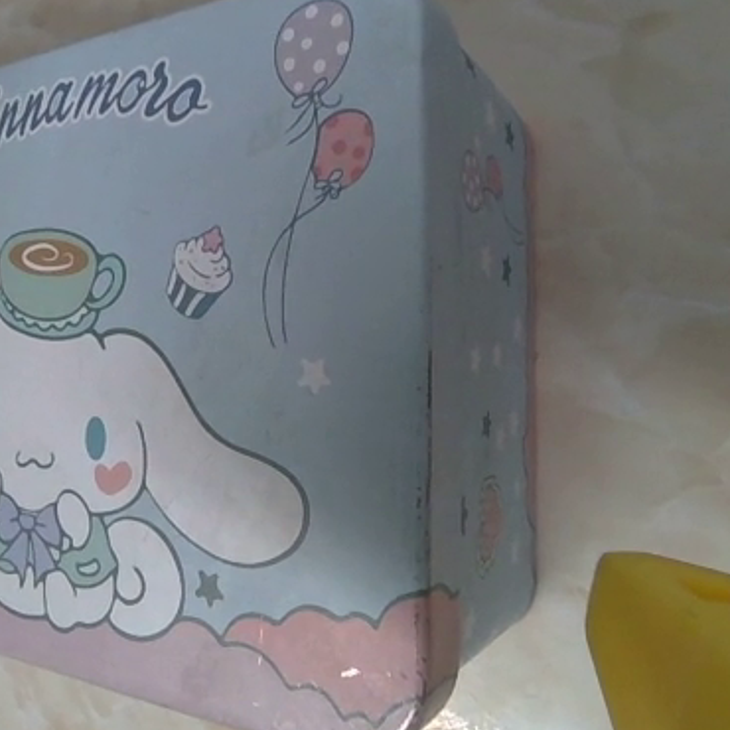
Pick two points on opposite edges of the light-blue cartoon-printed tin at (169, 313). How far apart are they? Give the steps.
Physical size ≈ 12.6 cm
Opposite edges: (169, 18), (169, 705)
Size in the image = 705 - 18 = 687 px
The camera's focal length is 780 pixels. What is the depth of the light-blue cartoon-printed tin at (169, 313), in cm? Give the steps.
Distance = focal length · physical size / size in the image = 780 · 12.6 / 687 = 14.3 cm
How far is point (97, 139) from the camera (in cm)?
15.8
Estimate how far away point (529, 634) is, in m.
0.173
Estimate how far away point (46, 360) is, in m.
0.158
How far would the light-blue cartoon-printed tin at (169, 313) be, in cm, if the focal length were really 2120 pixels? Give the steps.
Distance = focal length · physical size / size in the image = 2120 · 12.6 / 687 = 38.9 cm
